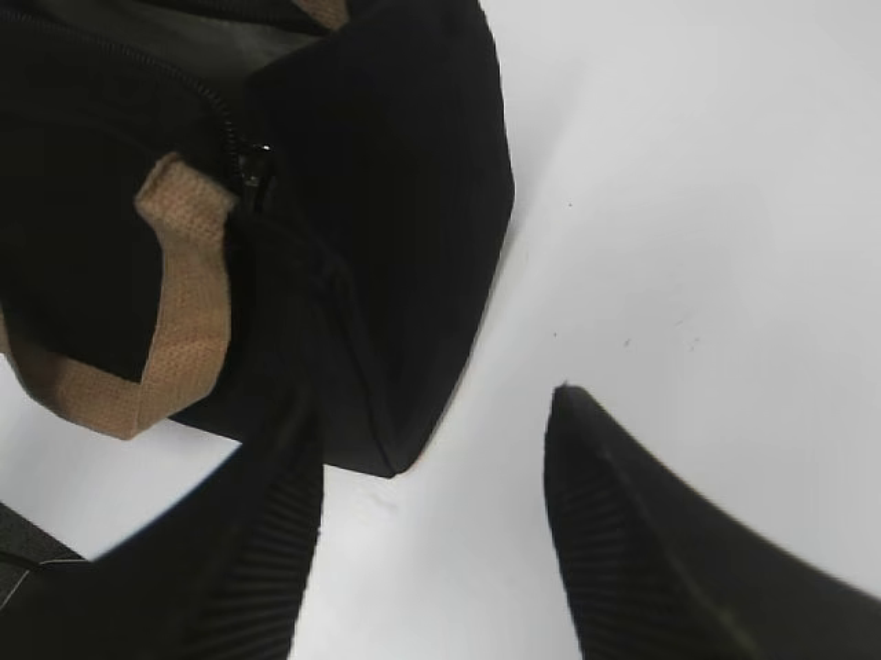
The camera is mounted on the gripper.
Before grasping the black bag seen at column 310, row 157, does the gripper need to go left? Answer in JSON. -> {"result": true}
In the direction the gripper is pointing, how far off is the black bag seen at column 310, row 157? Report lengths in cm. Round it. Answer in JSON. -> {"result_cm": 8}
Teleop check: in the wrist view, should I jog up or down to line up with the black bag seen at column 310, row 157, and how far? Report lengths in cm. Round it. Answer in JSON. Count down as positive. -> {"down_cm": -4}
